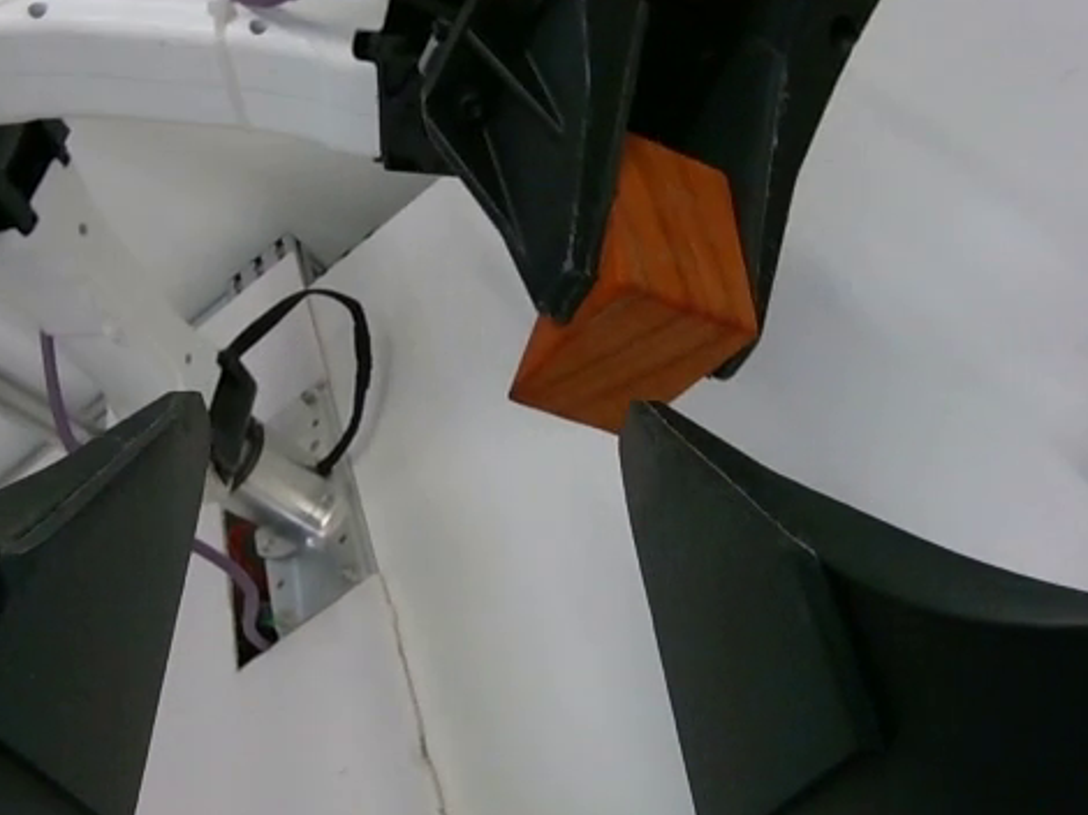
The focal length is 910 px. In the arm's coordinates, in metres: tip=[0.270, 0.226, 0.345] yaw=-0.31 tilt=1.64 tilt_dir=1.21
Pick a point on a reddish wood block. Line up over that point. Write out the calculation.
Reddish wood block: pixel (667, 313)
Where the gripper would land: below the picture
Error right in the picture ≈ 0.039 m
Error up in the picture ≈ 0.021 m
Picture right, in the arm's axes = (cos(yaw), sin(yaw)) = (cos(-0.31), sin(-0.31)) = (0.952, -0.305)
Picture up, in the arm's axes = (-sin(yaw), cos(yaw)) = (0.305, 0.952)
Move = error right · picture right + error up · picture up = 0.039 · (0.952, -0.305) + 0.021 · (0.305, 0.952) = (0.044, 0.008) m
Target = tip + move = (0.270, 0.226) + (0.044, 0.008) = (0.314, 0.234) m
Distance to move = √(0.044² + 0.008²) = 0.045 m
Lined up already (within 0.02 m)? 0.045 ≥ 0.02, so no
